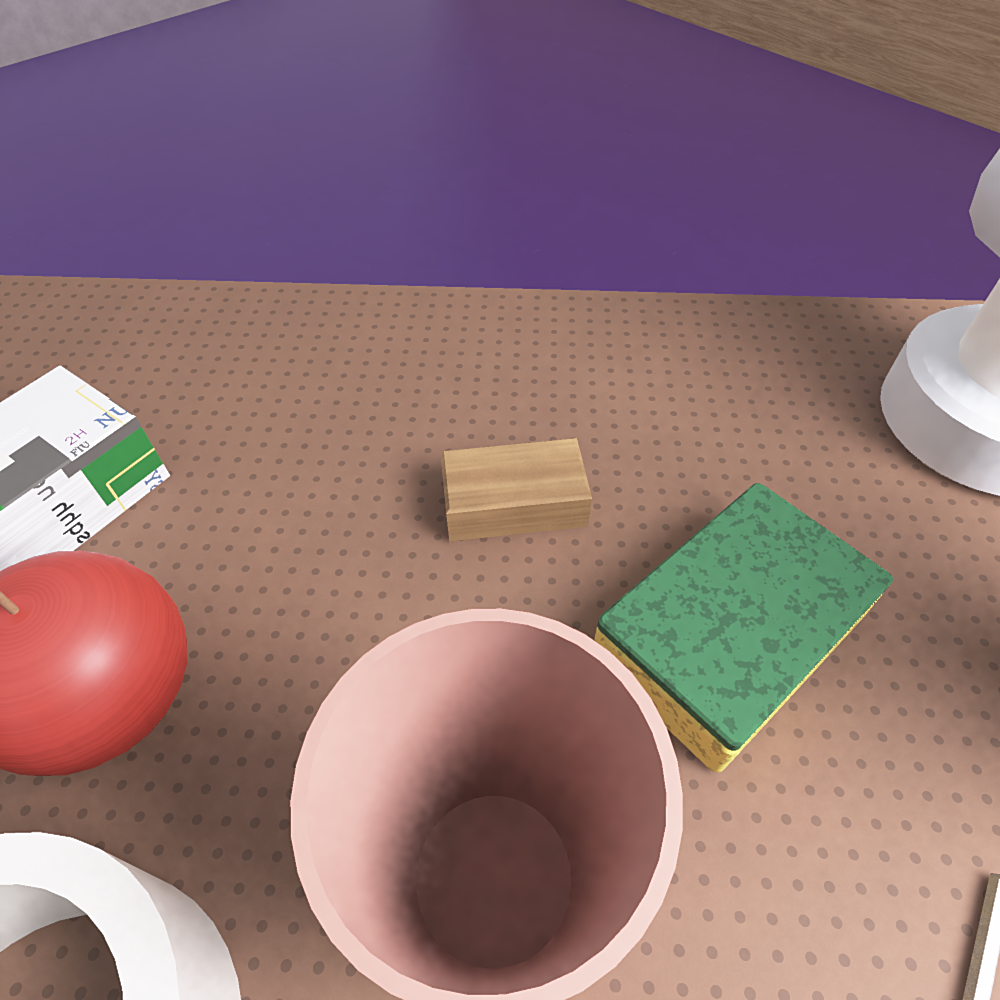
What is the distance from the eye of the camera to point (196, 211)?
2.10m

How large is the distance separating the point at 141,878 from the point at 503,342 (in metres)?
0.27

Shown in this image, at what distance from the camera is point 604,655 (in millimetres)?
153

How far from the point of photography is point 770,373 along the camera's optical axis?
34.9 cm

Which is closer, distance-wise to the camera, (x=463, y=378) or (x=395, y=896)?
(x=395, y=896)

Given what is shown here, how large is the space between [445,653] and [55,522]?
7.62 inches

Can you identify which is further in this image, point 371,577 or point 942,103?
point 942,103

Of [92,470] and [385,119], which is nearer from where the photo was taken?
[92,470]

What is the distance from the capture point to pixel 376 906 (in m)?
0.16

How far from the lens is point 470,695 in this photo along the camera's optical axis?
0.593 ft

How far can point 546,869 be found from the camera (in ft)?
0.70

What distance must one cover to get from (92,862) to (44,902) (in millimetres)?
35

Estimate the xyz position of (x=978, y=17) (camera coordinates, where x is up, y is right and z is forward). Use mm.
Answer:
(1489, 1477, 2229)

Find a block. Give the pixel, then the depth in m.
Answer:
(515, 489), 0.279 m

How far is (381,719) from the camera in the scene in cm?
16.6

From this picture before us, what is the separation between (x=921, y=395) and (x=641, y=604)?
160 mm

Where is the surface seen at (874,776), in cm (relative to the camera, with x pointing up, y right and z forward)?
(-8.9, 12.1, 23.4)

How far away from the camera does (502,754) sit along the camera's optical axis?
0.674ft
